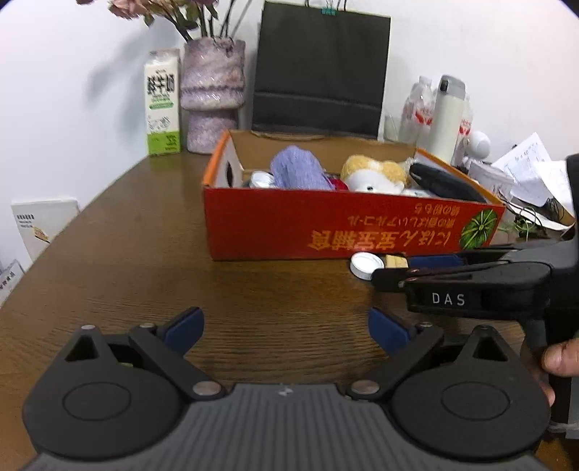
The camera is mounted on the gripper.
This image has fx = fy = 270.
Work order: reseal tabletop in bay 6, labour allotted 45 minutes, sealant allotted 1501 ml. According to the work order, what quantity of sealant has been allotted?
1501 ml
What is the true 3D distance from the purple vase at [212, 97] to the spot at pixel [253, 56] in inches?
about 6.2 inches
Estimate the camera's range to the spot at pixel [236, 43]. In inches, please.
about 15.9 inches
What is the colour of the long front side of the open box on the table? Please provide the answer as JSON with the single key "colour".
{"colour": "red"}
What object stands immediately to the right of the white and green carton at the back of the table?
A vase
Given the spot at pixel [370, 213] and the black paper bag at [320, 69], return the one farther from the camera.
the black paper bag at [320, 69]
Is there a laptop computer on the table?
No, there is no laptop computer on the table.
